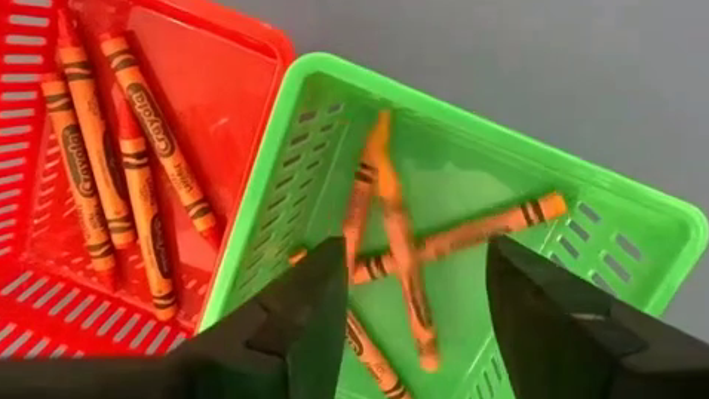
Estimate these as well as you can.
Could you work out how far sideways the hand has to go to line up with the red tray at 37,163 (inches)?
left: 5.8
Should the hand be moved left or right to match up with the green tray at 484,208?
right
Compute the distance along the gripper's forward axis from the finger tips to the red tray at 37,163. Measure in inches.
3.4
